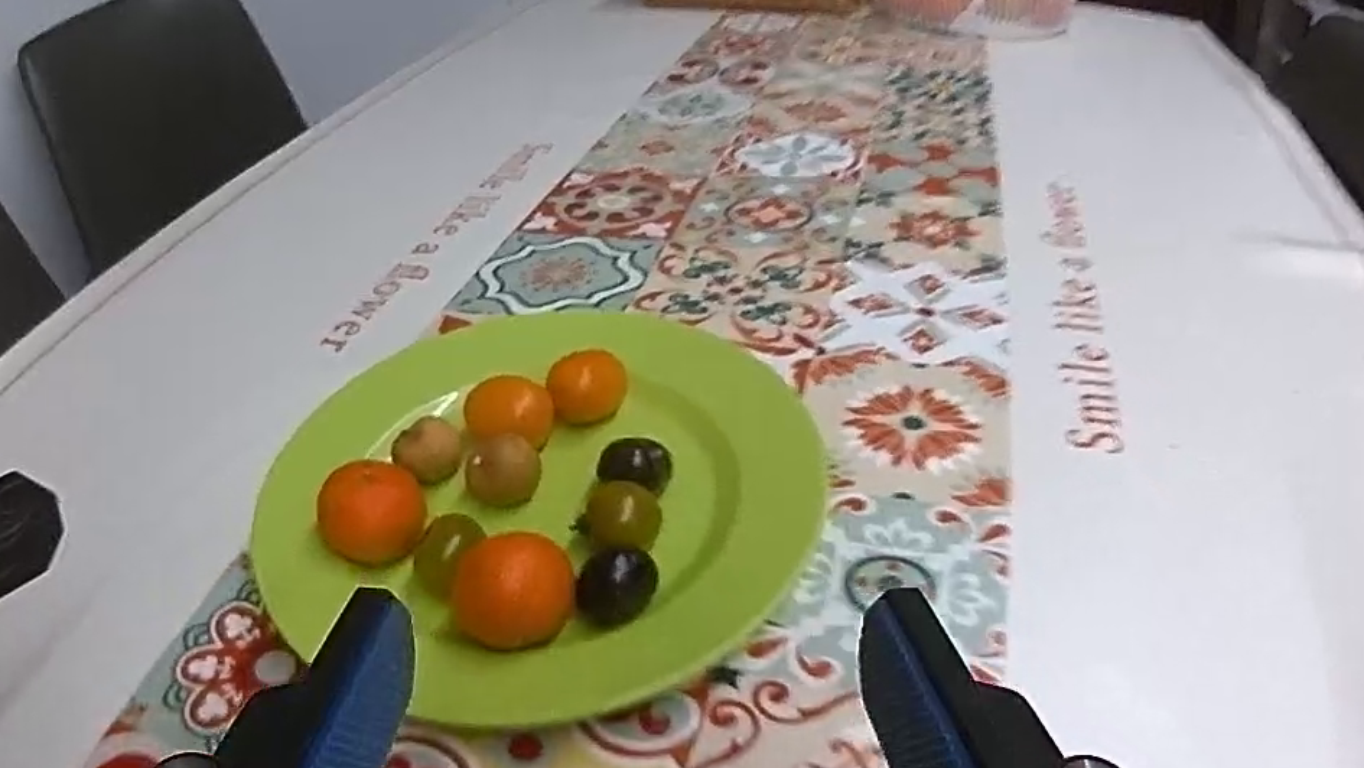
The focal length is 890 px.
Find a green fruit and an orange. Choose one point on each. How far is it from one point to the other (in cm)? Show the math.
Green fruit: at (619, 511), depth ≈ 30.3 cm
Orange: at (516, 582), depth ≈ 26.7 cm
Difference in the image plane ≈ 3.5 cm
Depth difference = 30.3 - 26.7 = 3.6 cm
Straight-line distance = √(difference in the image plane² + depth difference²) = √(3.5² + 3.6²) = 5.0 cm
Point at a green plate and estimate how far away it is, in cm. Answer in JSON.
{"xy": [748, 452], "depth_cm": 33.9}
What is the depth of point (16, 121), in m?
0.879
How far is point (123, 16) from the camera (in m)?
0.958
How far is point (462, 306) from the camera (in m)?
0.475
